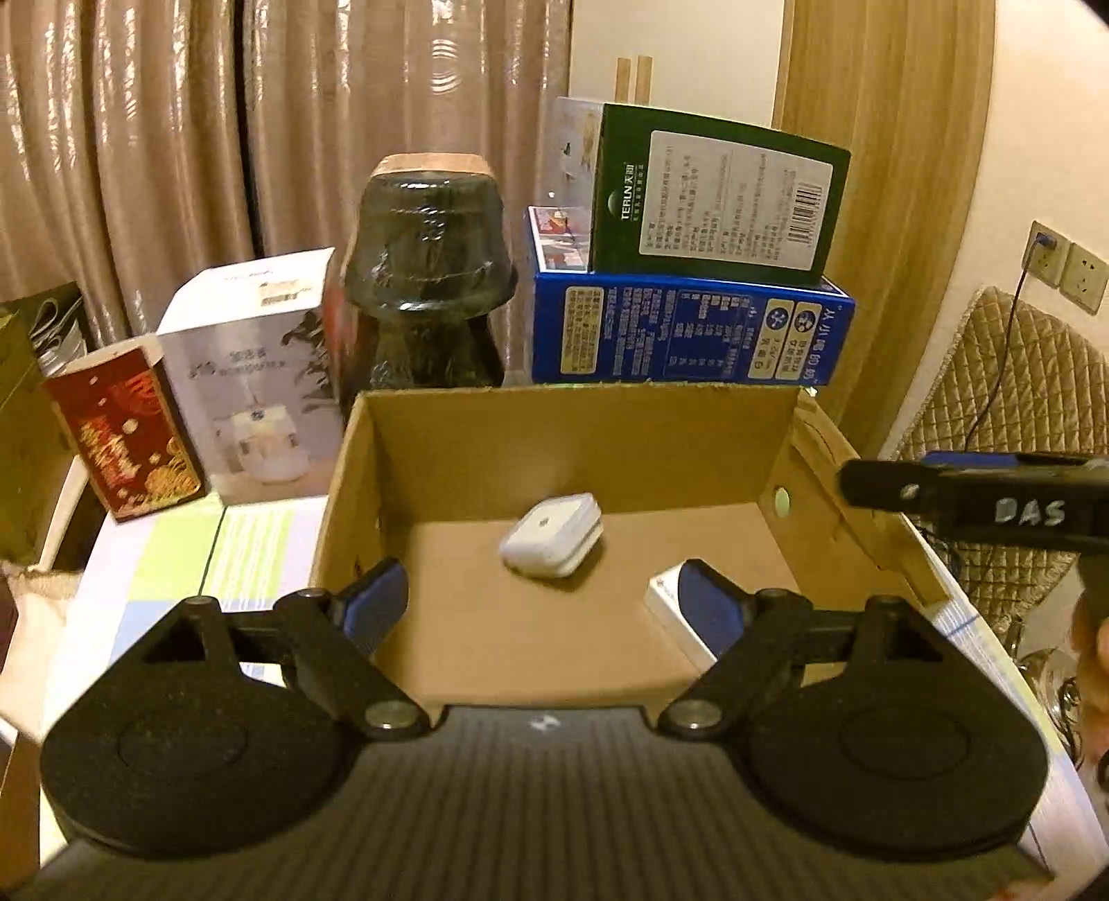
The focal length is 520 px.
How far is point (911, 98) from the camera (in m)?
0.470
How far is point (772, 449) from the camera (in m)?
0.402
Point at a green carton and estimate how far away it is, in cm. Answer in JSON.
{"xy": [721, 202], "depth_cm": 32.9}
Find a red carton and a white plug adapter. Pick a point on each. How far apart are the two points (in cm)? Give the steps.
Red carton: pixel (129, 430), depth ≈ 32.1 cm
White plug adapter: pixel (552, 534), depth ≈ 35.2 cm
Offset in the image plane ≈ 35.0 cm
Depth offset = 35.2 - 32.1 = 3.1 cm
Total distance = sqrt(offset in the image plane^2 + depth offset^2) = sqrt(35.0^2 + 3.1^2) = 35.1 cm
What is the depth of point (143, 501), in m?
0.365
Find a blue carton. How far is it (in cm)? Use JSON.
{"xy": [694, 333], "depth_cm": 39.0}
